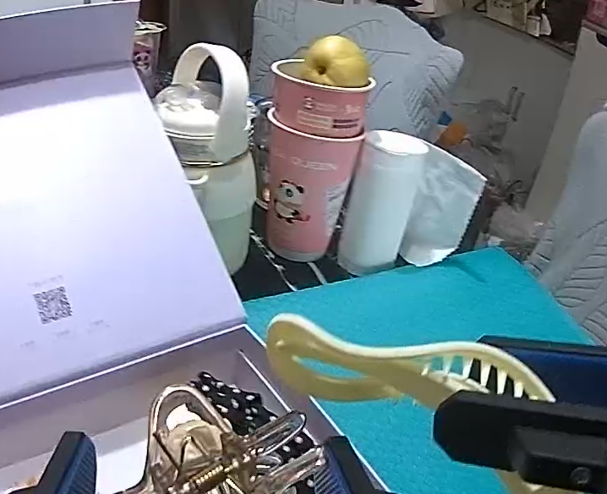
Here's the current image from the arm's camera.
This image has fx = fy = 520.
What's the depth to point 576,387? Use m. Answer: Close to 0.124 metres.
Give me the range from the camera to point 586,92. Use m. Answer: Somewhere near 1.512 metres.
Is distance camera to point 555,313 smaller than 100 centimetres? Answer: yep
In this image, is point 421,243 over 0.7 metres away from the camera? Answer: nope
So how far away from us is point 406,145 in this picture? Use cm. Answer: Around 45.0 centimetres.
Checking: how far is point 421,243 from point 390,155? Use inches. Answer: It's about 4.6 inches.
